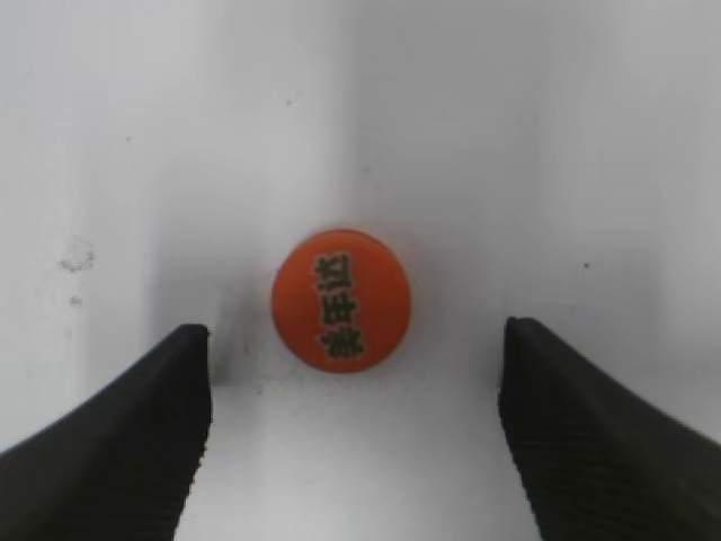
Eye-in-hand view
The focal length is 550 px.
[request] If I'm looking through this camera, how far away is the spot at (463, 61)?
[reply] 11.1 cm.
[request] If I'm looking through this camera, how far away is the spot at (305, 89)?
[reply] 11.3 cm.
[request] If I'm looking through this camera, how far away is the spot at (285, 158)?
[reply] 11.4 cm.
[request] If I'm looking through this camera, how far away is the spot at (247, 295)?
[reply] 11.8 cm.
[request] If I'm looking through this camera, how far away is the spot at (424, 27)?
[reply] 11.0 cm.
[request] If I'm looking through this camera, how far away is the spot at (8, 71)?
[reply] 11.6 cm.
